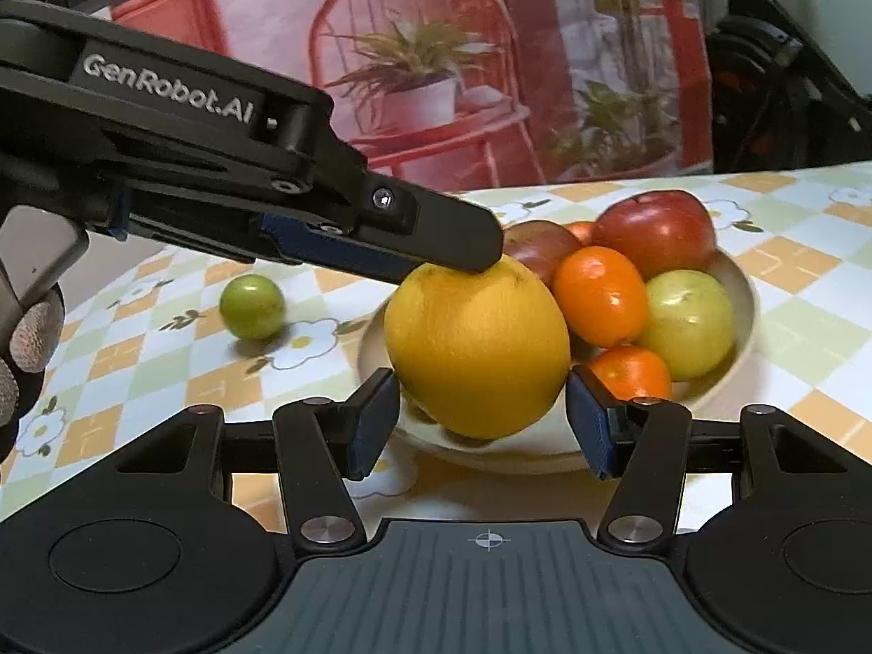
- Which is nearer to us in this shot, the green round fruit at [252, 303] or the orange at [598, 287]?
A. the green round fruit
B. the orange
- B
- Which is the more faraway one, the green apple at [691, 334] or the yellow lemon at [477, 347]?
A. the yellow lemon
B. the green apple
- B
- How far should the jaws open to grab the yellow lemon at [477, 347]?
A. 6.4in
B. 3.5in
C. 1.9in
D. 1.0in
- C
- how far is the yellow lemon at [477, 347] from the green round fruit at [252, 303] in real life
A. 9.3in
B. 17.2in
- A
